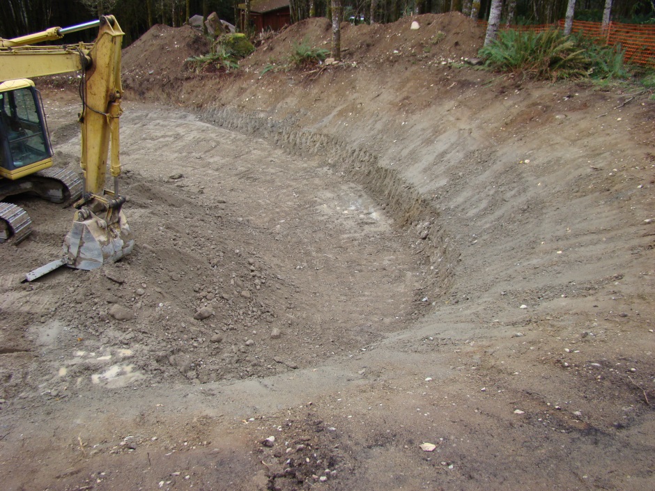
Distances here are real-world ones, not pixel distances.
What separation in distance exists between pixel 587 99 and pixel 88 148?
9701mm

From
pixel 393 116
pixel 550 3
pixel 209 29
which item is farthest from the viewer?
pixel 209 29

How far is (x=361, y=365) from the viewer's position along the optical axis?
20.0 ft

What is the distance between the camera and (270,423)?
4.85 meters

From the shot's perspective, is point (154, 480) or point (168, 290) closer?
point (154, 480)

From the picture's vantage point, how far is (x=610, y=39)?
1243 cm

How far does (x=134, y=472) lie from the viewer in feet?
14.2

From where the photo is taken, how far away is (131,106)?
66.7 ft

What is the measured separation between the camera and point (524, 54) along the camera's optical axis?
12.3 metres

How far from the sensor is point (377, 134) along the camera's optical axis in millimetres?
13930

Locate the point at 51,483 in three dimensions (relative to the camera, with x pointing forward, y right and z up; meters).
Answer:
(4.31, -2.37, -2.05)

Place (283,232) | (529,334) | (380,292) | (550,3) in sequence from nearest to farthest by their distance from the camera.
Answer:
(529,334), (380,292), (283,232), (550,3)

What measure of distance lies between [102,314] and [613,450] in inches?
233

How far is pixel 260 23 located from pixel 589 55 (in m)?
22.0

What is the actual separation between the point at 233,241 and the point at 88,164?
2.87m

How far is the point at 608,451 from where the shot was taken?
4055mm

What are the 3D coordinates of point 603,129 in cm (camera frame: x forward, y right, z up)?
(954, 523, 220)

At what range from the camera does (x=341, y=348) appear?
6.99 m

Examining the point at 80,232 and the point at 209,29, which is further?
the point at 209,29

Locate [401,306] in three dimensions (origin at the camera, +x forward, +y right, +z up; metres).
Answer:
(8.19, 1.21, -1.00)

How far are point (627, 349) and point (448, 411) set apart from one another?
197 cm

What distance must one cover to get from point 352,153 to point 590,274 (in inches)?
333

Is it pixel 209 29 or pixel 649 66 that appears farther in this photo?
pixel 209 29
